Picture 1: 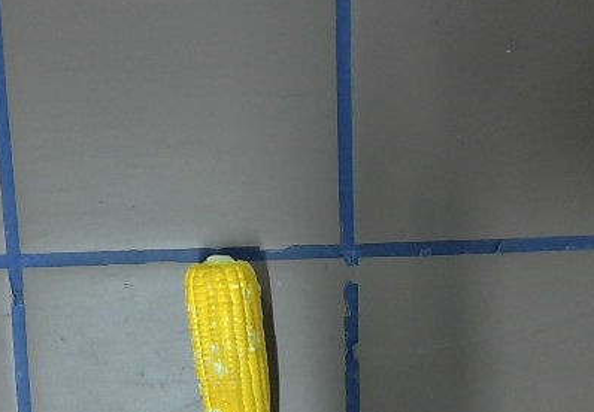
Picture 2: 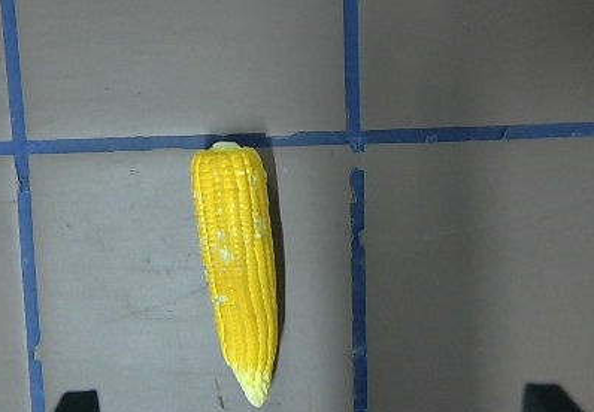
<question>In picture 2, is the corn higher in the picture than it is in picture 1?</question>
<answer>yes</answer>
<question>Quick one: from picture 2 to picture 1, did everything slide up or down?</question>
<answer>down</answer>
